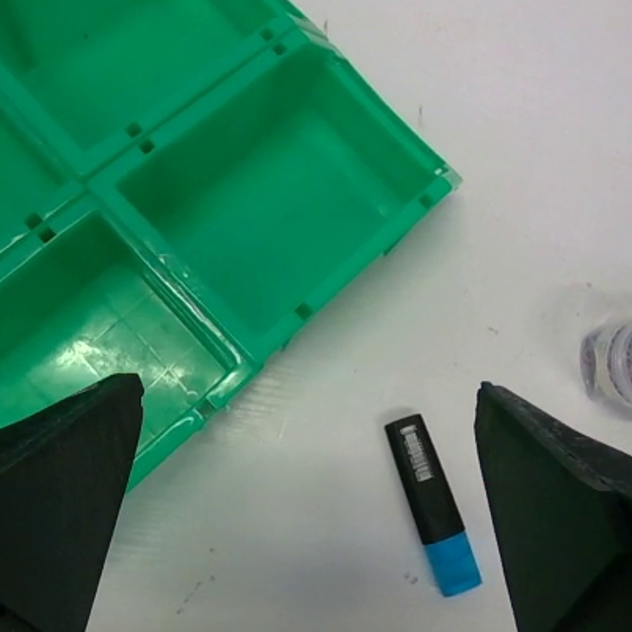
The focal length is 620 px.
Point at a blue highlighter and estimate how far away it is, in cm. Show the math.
Position in the image: (430, 504)
Opposite edges: (404, 417), (462, 591)
Size in the image = sqrt((462 - 404)^2 + (591 - 417)^2) = 183 px
Real size ≈ 10.4 cm
Distance = focal length * real size / size in the image = 620 * 10.4 / 183 = 35.2 cm
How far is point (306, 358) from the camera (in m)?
0.37
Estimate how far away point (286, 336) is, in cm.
29.1
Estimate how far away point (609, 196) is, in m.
0.42
